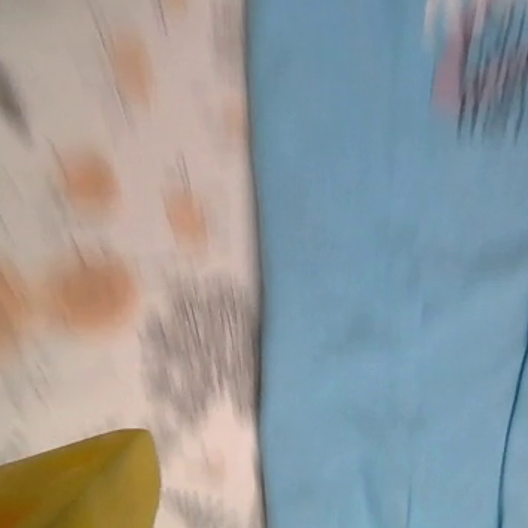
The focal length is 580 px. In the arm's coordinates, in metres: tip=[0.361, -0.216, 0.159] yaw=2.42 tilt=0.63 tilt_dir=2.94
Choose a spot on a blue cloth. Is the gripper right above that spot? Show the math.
Blue cloth: pixel (436, 155)
Where the gripper would land: (151, 284)
Gap right in the image ~ 0.133 m
Gap up in the image ~ 0.044 m
Image right, in the arm's axes = (cos(yaw), sin(yaw)) = (cos(2.42), sin(2.42)) = (-0.751, 0.661)
Image up, in the arm's axes = (-sin(yaw), cos(yaw)) = (-0.661, -0.751)
Move = gap right * image right + gap up * image up = 0.133 * (-0.751, 0.661) + 0.044 * (-0.661, -0.751) = (-0.129, 0.055) m
New position = tip + move = (0.361, -0.216) + (-0.129, 0.055) = (0.232, -0.161) m
Length of the move = sqrt((-0.129)**2 + 0.055**2) = 0.140 m
Lined up (within 0.02 m)? 0.140 >= 0.02, so no
